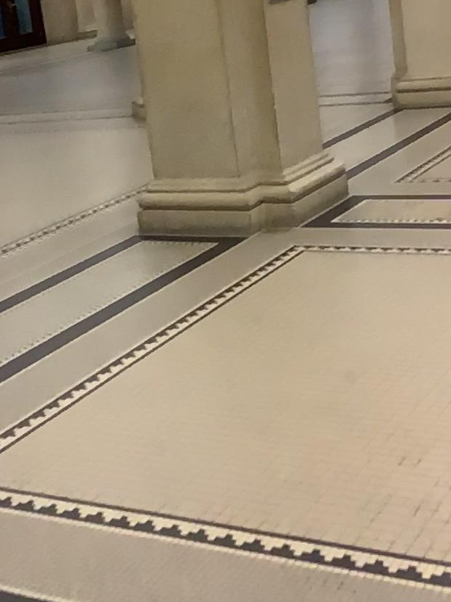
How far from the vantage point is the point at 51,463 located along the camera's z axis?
3.50 metres

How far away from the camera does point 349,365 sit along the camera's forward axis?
4.00m

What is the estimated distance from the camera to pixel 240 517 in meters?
3.05

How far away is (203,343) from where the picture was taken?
4377 millimetres

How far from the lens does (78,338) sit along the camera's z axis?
4.59m

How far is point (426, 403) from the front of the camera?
3622 mm
